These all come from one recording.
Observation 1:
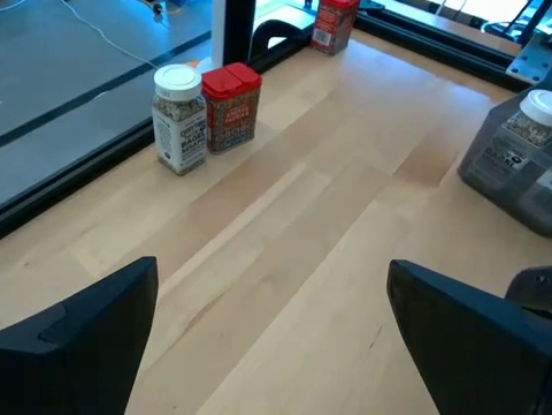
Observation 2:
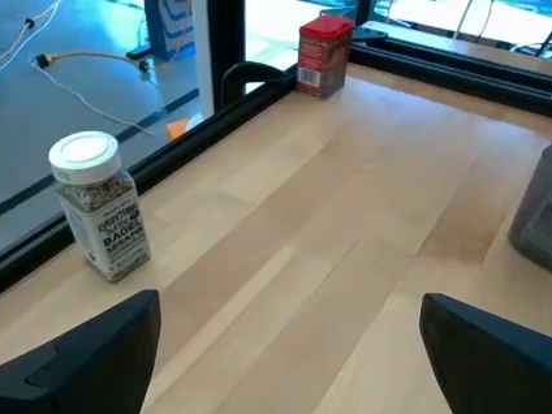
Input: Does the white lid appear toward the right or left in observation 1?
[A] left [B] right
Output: [B] right
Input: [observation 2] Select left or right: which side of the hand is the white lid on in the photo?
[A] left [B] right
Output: [A] left
